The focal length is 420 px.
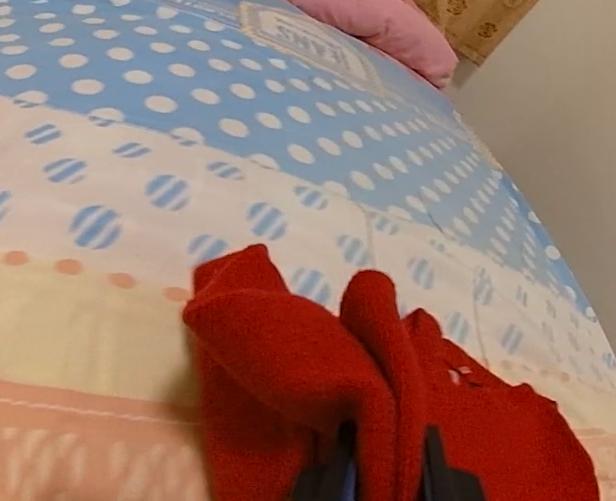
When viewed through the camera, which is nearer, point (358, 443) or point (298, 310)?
point (358, 443)

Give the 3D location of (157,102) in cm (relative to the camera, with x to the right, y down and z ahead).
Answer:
(-14.0, -13.7, 34.5)

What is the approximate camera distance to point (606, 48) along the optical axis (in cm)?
118.2

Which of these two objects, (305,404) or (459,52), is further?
(459,52)

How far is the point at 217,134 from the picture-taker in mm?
353

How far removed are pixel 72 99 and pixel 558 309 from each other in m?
0.614

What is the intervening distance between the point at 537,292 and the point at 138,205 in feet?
1.559

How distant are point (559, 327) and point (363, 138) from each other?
350 mm

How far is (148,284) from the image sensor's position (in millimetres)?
213

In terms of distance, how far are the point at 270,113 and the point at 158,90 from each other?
0.412ft

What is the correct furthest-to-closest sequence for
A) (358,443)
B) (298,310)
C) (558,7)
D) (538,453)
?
(558,7) → (538,453) → (298,310) → (358,443)

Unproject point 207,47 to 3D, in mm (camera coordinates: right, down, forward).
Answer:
(-137, -262, 477)

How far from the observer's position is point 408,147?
1.917 feet

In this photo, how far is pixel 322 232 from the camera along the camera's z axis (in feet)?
1.034

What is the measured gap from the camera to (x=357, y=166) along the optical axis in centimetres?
45.0

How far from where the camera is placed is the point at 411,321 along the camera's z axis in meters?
0.299

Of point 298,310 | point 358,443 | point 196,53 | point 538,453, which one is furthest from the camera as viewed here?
point 196,53

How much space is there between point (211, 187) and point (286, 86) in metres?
0.276

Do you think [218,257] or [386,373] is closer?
[386,373]

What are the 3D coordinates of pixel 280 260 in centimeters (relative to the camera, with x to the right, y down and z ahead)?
(-1.8, 0.6, 27.5)

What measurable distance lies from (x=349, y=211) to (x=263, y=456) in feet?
0.790

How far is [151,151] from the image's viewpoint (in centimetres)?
28.7

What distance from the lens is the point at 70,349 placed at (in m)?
0.168
